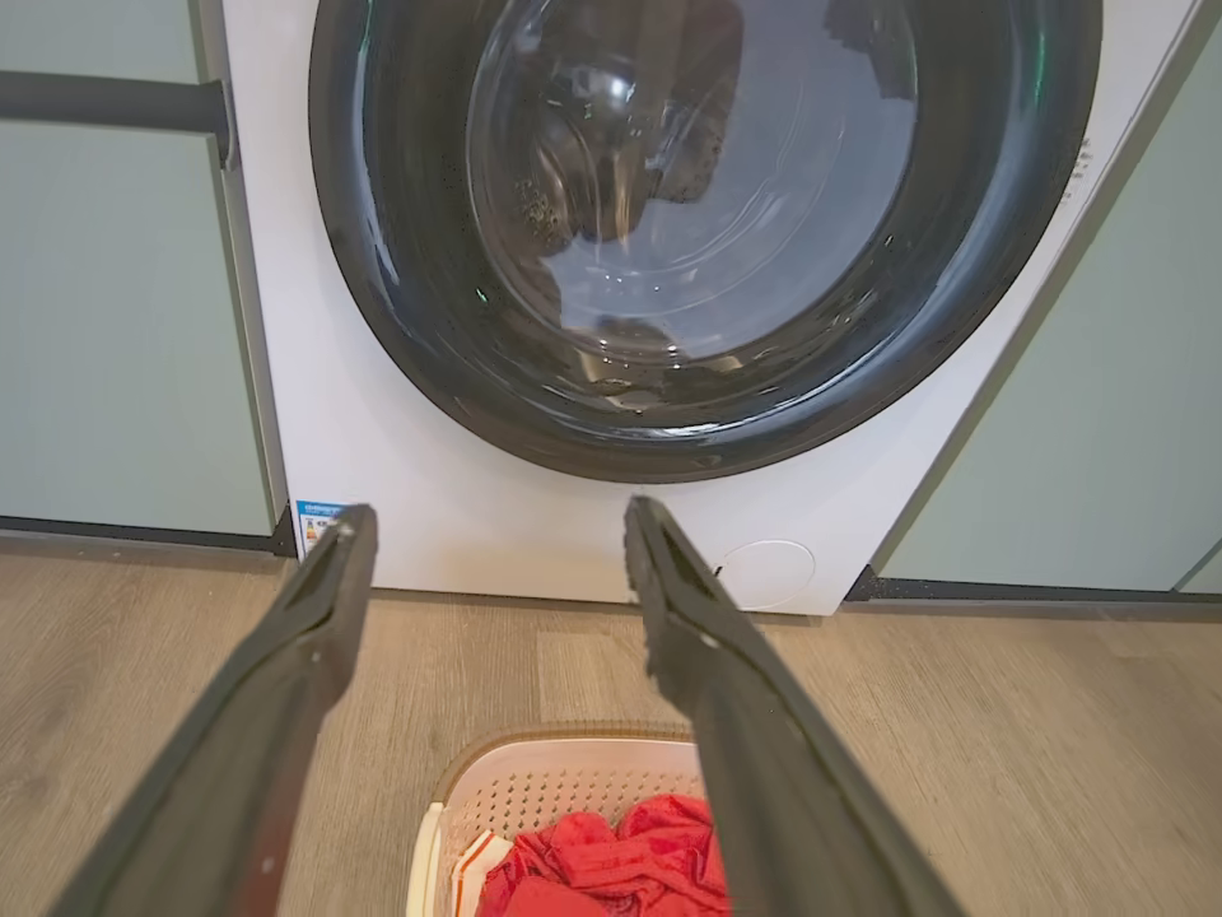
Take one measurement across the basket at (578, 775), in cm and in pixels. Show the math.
Real span ≈ 19.7 cm
Edge pixels: (413, 854), (675, 729)
Span in pixels = √((675 − 413)² + (854 − 729)²) = 290 px
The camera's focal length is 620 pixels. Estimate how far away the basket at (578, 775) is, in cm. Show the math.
Depth = focal length × real span ÷ span in pixels = 620 × 19.7 ÷ 290 = 42.1 cm
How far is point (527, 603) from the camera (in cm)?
71.8
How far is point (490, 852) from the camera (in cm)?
45.4
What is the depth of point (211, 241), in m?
0.46
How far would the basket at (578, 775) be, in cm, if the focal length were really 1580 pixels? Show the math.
Depth = focal length × real span ÷ span in pixels = 1580 × 19.7 ÷ 290 = 107.3 cm
